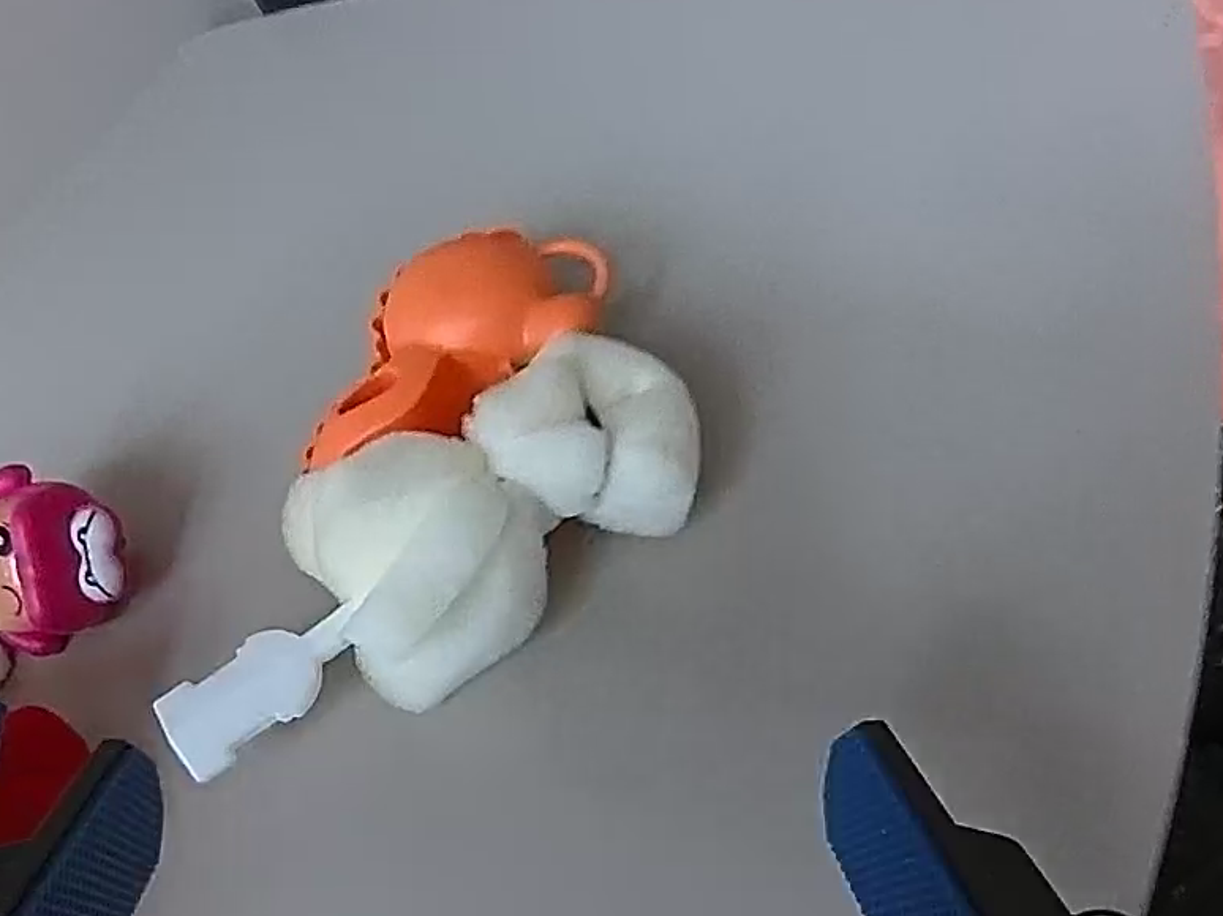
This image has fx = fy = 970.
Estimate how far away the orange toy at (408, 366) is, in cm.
21.2
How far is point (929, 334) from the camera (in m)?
0.18
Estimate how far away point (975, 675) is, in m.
0.14
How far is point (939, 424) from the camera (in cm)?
17.0
